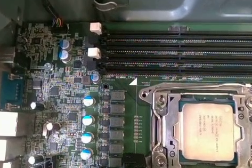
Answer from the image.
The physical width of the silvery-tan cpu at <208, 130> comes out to 39 millimeters.
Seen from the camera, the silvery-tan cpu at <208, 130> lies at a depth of 157 millimeters.
